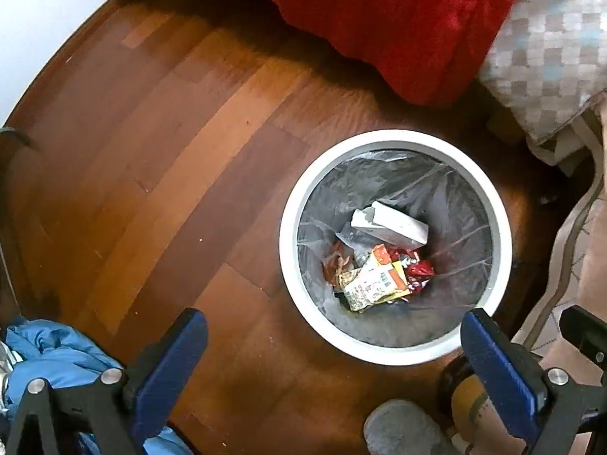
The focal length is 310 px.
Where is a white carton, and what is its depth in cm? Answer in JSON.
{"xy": [394, 222], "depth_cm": 46.1}
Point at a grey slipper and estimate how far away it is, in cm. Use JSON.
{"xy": [406, 434], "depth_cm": 42.9}
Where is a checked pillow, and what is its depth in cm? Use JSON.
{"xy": [569, 44], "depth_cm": 29.1}
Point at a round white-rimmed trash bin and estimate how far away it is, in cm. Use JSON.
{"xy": [291, 262], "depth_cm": 30.6}
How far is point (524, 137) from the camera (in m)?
0.594
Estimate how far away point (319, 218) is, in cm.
39.1
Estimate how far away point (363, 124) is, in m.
0.653
